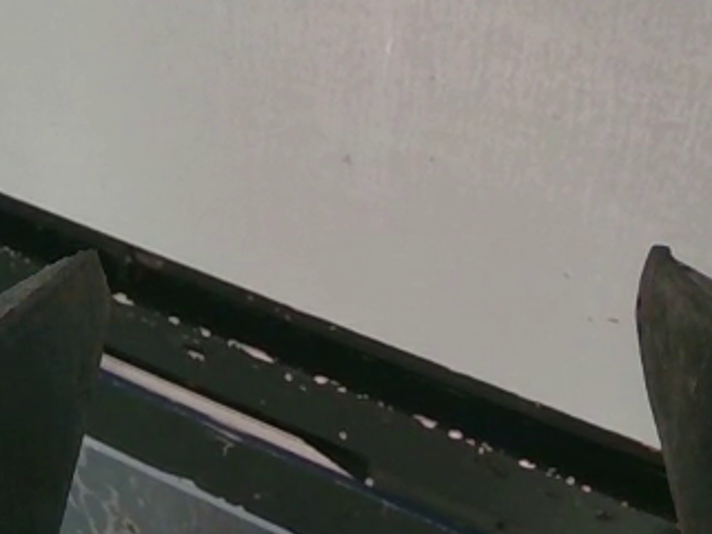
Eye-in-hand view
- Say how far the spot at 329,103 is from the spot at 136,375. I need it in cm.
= 22.2
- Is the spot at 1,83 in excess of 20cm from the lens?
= Yes.
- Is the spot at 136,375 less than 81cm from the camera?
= Yes.
